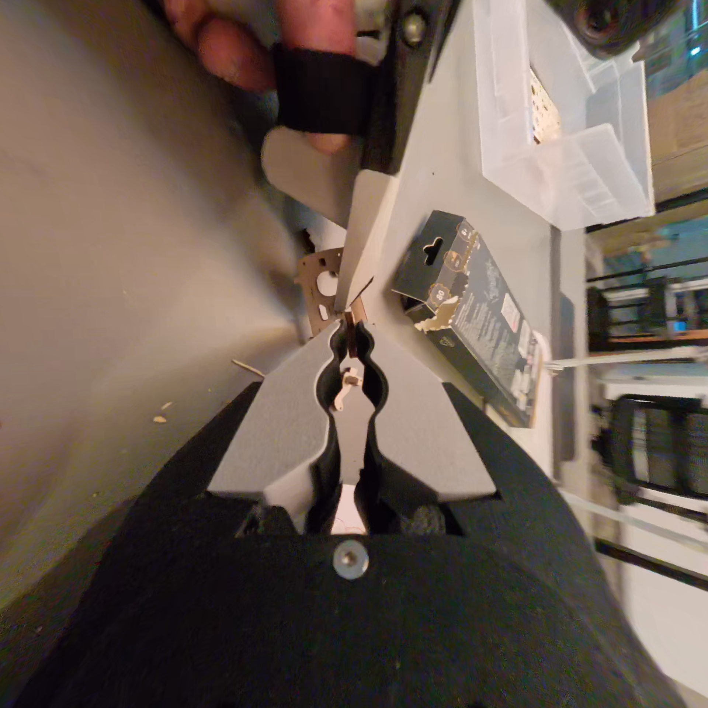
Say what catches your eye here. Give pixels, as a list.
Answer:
- wooden plate [320,281]

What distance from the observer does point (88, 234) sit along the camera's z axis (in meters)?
0.11

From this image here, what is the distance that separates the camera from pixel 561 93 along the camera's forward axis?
44.1 centimetres

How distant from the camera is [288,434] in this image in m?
0.08

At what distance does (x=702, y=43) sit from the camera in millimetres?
3503

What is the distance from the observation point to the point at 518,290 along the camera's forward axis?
359 millimetres

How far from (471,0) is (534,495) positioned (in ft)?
1.56

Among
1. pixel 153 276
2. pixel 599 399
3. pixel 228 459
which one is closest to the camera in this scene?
pixel 228 459

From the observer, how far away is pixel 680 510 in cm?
137.3

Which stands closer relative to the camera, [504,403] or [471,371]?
[471,371]

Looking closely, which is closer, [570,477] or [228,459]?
[228,459]

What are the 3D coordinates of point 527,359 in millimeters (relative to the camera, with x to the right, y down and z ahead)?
(170, 6, 291)

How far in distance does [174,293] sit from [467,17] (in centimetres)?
41.1

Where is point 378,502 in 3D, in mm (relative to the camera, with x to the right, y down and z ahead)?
(15, 89, 178)

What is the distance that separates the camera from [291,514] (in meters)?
0.07

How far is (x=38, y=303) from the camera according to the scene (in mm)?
100

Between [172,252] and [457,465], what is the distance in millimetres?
135

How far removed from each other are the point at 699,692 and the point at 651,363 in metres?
3.11
